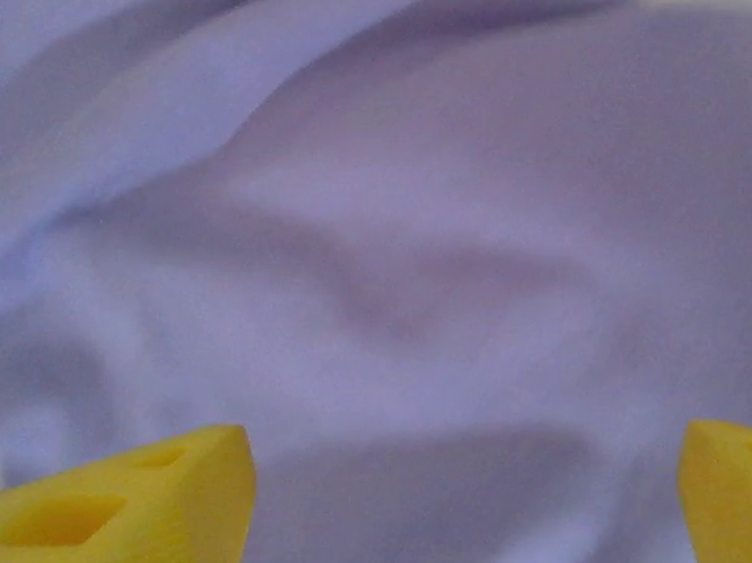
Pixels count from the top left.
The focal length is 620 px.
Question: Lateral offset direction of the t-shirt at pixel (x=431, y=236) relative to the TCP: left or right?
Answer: Left

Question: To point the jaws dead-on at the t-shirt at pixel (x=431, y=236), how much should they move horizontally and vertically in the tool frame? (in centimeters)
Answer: 1.1 cm left, 4.3 cm down

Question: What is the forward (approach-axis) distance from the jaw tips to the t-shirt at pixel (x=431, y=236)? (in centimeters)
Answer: About 15.3 cm

